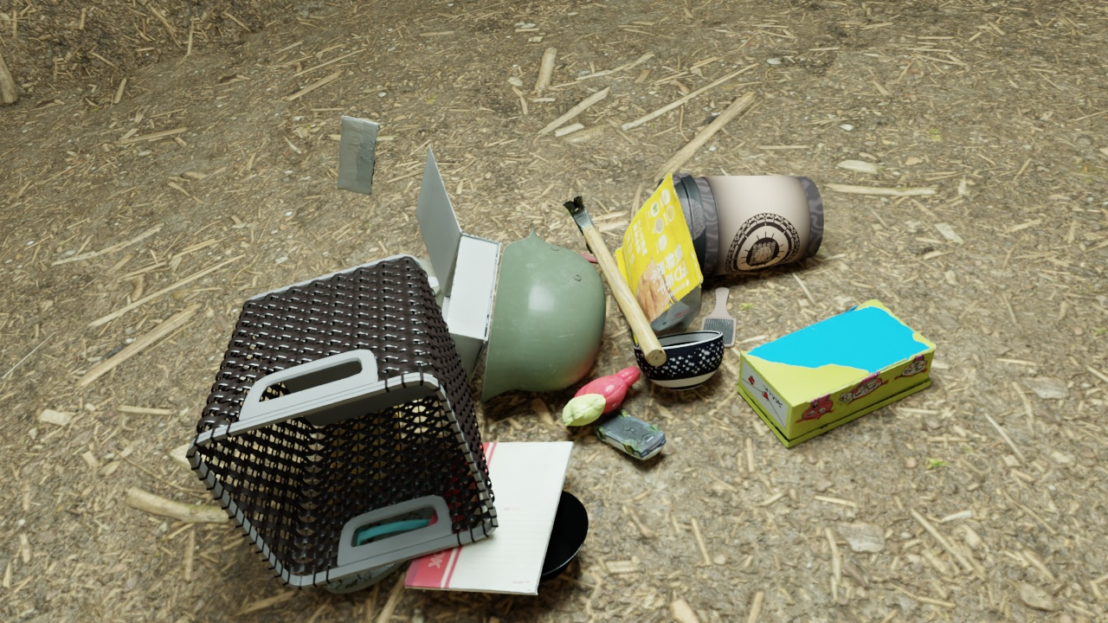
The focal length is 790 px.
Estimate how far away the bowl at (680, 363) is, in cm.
107.1
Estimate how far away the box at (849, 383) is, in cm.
102.6
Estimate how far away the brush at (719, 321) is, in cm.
118.5
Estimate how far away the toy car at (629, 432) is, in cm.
101.5
